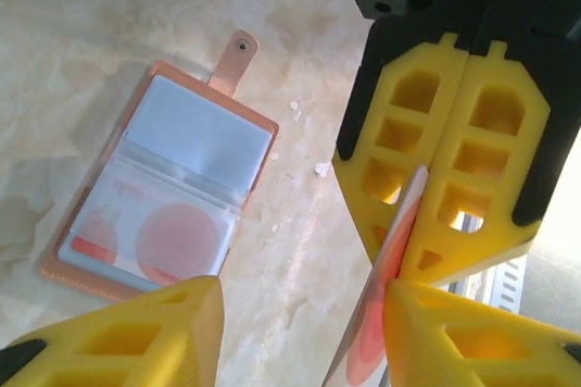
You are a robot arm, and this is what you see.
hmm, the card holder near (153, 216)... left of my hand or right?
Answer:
left
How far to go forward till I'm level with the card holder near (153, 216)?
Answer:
16.0 cm
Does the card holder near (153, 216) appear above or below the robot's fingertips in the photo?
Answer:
above
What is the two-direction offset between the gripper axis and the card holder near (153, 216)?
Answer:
left: 9.8 cm / down: 9.3 cm
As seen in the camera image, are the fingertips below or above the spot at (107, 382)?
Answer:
above
